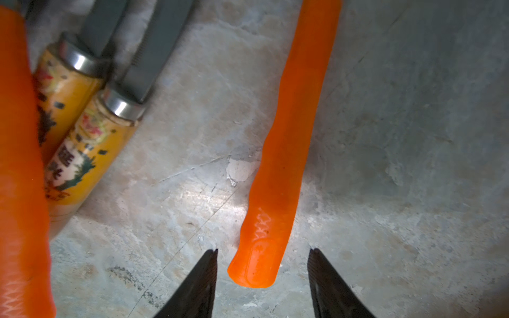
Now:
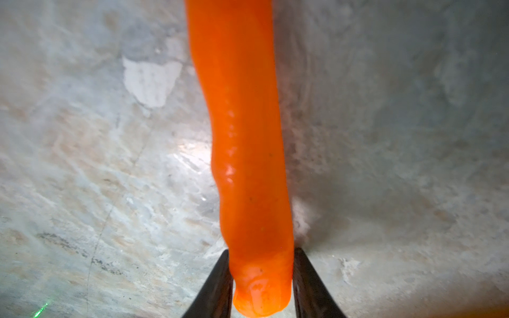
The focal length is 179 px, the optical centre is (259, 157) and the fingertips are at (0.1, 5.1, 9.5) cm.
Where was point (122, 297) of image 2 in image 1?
out of view
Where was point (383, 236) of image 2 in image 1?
[376, 264]
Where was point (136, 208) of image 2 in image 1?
[203, 244]
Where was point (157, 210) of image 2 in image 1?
[218, 245]
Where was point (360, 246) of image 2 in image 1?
[361, 273]
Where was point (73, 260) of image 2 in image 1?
[126, 293]
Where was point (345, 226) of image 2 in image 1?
[349, 257]
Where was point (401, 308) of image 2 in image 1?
out of view
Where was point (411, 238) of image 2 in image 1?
[394, 266]
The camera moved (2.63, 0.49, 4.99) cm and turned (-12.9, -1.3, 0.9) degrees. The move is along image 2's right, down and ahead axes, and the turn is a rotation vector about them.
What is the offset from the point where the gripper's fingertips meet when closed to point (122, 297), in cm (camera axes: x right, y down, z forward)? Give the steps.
Match in image 1: out of view, so can't triangulate
Estimated depth ≈ 16.4 cm
Right of the camera ≈ -12.6 cm
Down from the camera ≈ 12.1 cm
Offset = (right, down, depth) − fingertips = (-12.6, 12.1, 16.4) − (0.1, 5.1, 9.5) = (-12.7, 7.0, 6.9) cm
Would closing now pinch that exact spot? no
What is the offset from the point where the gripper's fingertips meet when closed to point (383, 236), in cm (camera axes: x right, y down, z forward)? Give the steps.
Match in image 1: (376, 264)
Lens distortion: small, but non-square pixels can throw off triangulation
Estimated depth ≈ 8.0 cm
Right of the camera ≈ 5.5 cm
Down from the camera ≈ 3.3 cm
Offset = (right, down, depth) − fingertips = (5.5, 3.3, 8.0) − (0.1, 5.1, 9.5) = (5.4, -1.8, -1.5) cm
Would closing now pinch that exact spot? no
